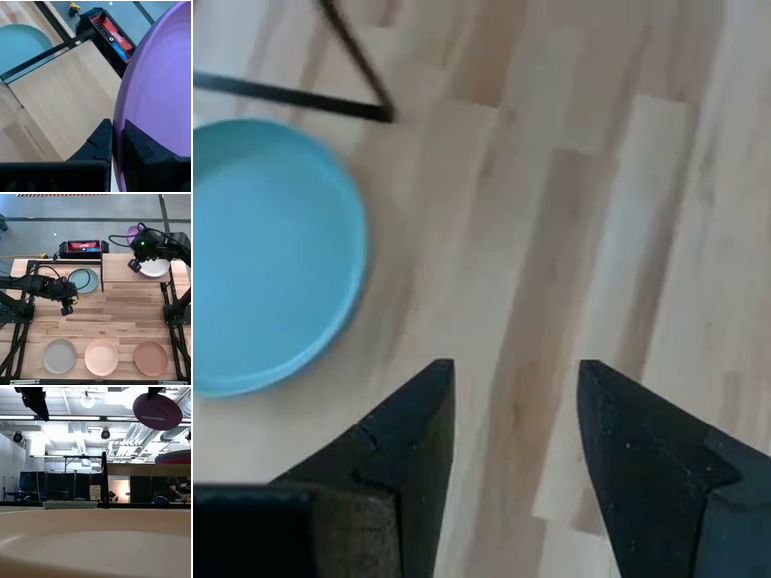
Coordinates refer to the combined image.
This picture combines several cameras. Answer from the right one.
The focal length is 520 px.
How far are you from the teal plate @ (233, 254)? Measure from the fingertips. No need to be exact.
roughly 31 cm
